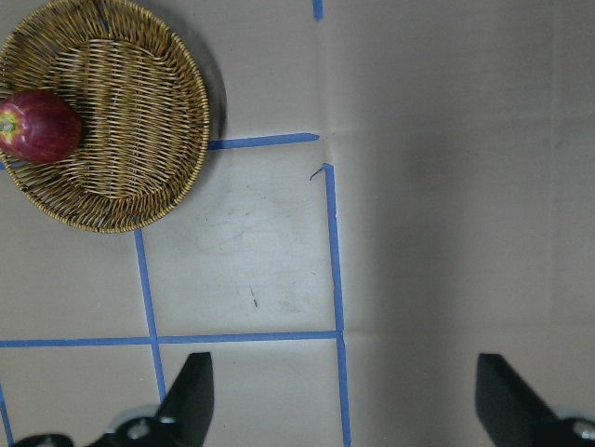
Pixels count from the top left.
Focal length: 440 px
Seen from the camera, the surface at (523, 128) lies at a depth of 45.3 cm.
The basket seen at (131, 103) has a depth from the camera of 48.1 cm.
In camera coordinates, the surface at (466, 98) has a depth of 45.1 cm.
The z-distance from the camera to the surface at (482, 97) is 45.0 cm.
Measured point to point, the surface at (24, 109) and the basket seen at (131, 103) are 10.4 cm apart.
